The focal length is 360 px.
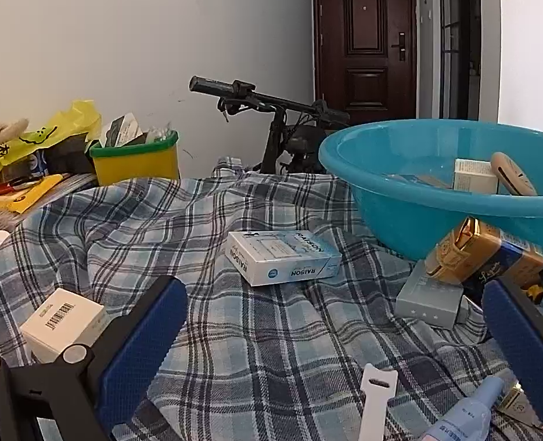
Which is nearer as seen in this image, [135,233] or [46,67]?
[135,233]

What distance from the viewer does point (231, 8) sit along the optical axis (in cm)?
153.3

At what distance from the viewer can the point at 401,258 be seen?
0.32 meters

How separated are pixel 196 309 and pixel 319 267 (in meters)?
0.11

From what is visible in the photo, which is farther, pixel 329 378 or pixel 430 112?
pixel 430 112

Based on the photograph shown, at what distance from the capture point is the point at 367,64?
3766 millimetres

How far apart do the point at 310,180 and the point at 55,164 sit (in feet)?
1.44

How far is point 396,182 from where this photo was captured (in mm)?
248

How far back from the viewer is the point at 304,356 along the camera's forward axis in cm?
22.0

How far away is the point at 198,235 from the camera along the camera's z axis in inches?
15.84

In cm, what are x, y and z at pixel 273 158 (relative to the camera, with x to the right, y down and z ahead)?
(0.5, -15.8, 90.8)

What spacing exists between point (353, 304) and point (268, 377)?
3.98 inches

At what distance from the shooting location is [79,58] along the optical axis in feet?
2.35

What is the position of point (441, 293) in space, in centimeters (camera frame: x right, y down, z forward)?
(12.6, 5.9, 24.5)

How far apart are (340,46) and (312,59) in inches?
14.40

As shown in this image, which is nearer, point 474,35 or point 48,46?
point 48,46

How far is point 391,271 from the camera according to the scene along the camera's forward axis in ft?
1.01

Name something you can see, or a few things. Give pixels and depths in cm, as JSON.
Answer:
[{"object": "RAISON box", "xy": [285, 256], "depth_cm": 28.8}, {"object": "yellow-green bin", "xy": [136, 161], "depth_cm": 49.3}, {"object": "gold carton", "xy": [481, 256], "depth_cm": 21.6}, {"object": "bicycle handlebar", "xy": [266, 102], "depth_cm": 80.1}, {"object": "white box", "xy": [63, 320], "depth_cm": 20.6}, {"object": "plaid cloth", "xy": [243, 340], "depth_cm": 23.1}]
